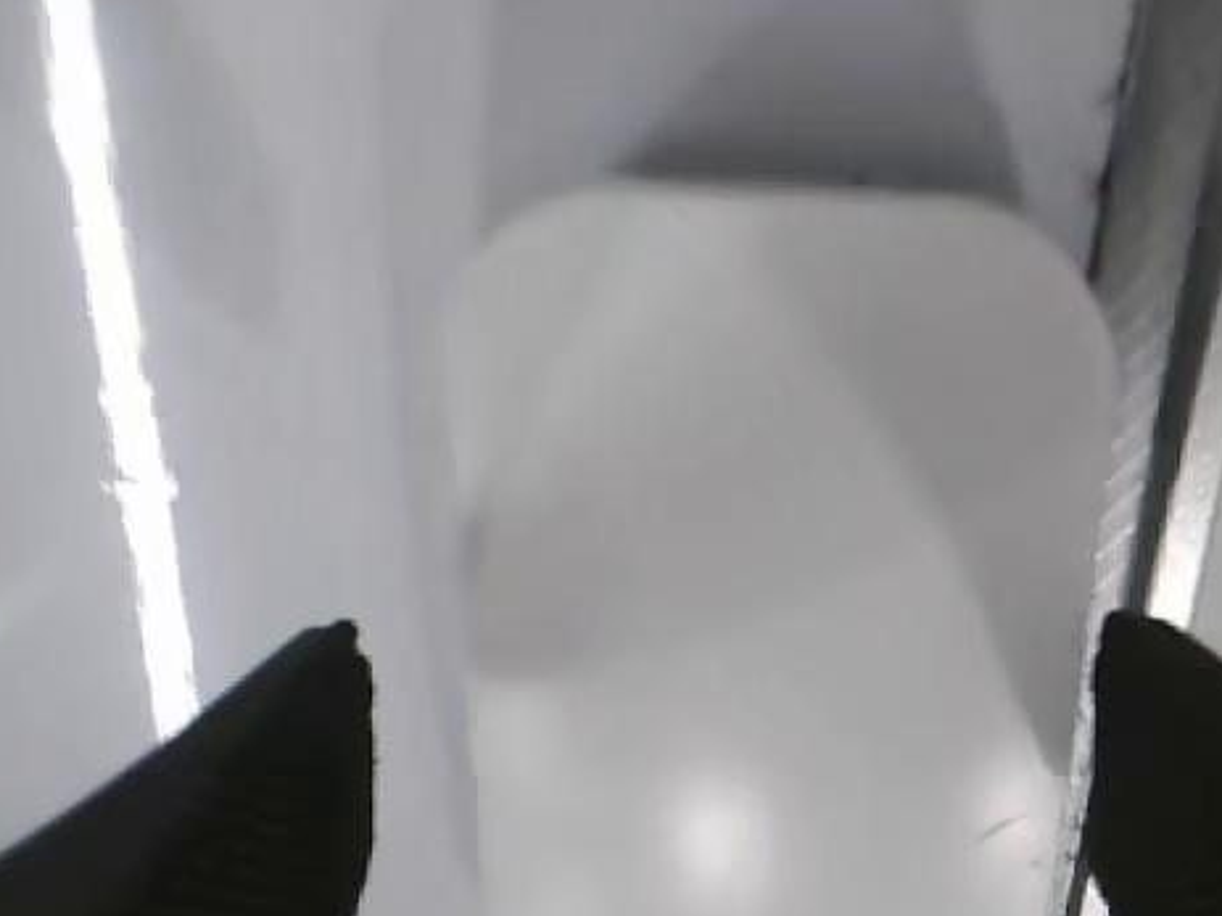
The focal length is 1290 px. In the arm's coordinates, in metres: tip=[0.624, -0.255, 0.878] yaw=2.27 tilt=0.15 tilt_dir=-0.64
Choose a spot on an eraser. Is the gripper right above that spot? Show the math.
Eraser: pixel (758, 431)
Spot straight below the gripper: (730, 674)
Error right in the picture: about 0.003 m
Error up in the picture: about 0.025 m
Picture right, in the arm's axes = (cos(yaw), sin(yaw)) = (cos(2.27), sin(2.27)) = (-0.644, 0.765)
Picture up, in the arm's axes = (-sin(yaw), cos(yaw)) = (-0.765, -0.644)
Move = error right * picture right + error up * picture up = 0.003 * (-0.644, 0.765) + 0.025 * (-0.765, -0.644) = (-0.021, -0.014) m
Goal = tip + move = (0.624, -0.255) + (-0.021, -0.014) = (0.603, -0.269) m
Distance to move = sqrt((-0.021)^2 + (-0.014)^2) = 0.025 m
Lined up (within 0.02 m)? 0.025 >= 0.02, so no
